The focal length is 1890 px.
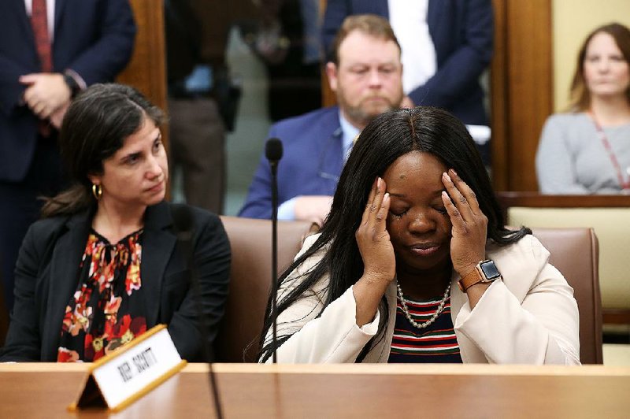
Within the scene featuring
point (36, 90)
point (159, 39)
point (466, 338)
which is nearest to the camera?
point (466, 338)

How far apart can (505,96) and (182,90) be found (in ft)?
5.48

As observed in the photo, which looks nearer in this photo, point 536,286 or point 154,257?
point 536,286

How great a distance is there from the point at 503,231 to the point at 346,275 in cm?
39

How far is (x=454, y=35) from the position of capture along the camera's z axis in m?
8.24

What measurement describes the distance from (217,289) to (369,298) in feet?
4.09

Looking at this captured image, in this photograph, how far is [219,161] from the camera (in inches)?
382

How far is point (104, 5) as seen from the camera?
792cm

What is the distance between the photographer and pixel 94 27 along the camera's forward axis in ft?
25.8

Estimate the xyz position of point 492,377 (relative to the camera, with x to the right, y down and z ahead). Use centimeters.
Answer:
(28, 27, 301)

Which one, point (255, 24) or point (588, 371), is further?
point (255, 24)

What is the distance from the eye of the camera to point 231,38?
31.2ft

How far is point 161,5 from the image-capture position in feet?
30.1

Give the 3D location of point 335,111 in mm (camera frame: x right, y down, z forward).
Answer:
(82, -383, 7391)

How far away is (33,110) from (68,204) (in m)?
1.95

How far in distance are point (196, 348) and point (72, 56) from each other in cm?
289

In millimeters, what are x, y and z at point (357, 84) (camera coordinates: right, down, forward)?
(164, -476, 7207)

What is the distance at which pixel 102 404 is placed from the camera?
9.46 feet

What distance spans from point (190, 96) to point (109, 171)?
418 cm

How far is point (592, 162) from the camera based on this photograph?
7840 millimetres

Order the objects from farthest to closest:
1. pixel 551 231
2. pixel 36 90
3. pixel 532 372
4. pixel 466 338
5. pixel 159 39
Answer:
pixel 159 39, pixel 36 90, pixel 551 231, pixel 466 338, pixel 532 372

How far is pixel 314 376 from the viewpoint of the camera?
10.1 feet

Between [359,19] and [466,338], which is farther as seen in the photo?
[359,19]
